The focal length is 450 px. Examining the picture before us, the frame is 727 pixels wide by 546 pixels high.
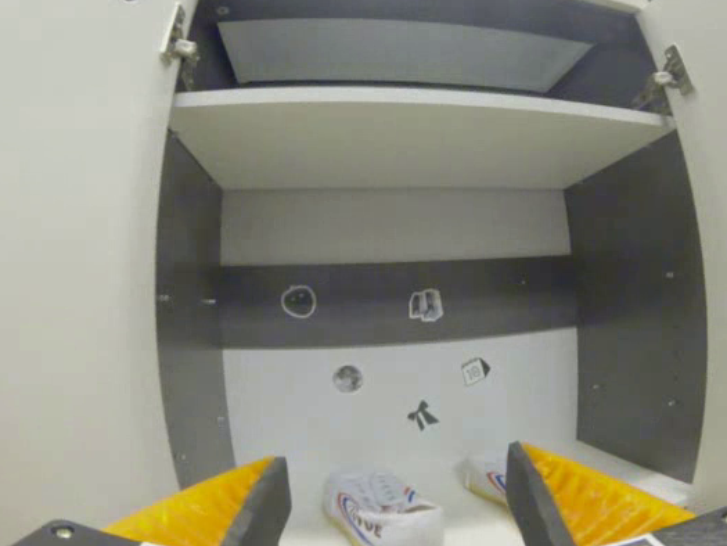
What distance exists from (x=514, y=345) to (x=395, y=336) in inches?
7.35

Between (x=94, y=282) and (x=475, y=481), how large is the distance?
506 mm

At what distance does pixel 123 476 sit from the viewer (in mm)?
257

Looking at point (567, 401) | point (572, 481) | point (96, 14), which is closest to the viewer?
point (572, 481)

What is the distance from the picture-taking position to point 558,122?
404mm

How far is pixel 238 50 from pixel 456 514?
2.552 ft

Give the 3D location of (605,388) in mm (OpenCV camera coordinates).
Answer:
(346, 200, 557)

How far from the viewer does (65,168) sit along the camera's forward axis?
0.696ft

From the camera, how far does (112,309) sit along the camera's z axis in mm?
280

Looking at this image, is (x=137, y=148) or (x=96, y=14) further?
(x=137, y=148)

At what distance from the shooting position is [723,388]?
339 millimetres

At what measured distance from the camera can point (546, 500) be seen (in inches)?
4.11

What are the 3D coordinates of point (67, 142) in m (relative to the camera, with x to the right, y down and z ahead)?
(-0.177, -0.081, 0.208)

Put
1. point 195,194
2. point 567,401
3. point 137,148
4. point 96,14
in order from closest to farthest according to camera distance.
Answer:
point 96,14 < point 137,148 < point 195,194 < point 567,401

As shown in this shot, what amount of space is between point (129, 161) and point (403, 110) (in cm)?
24.7

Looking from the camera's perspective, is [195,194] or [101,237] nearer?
[101,237]

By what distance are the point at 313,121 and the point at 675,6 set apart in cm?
45.6

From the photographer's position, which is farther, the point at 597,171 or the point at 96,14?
the point at 597,171

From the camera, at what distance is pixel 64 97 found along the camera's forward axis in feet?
0.64

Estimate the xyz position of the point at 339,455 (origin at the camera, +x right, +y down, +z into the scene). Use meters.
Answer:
(-0.038, 0.303, 0.600)

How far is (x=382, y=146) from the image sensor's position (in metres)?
0.47

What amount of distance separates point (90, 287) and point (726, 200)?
55.8 centimetres

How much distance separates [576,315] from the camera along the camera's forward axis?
641mm
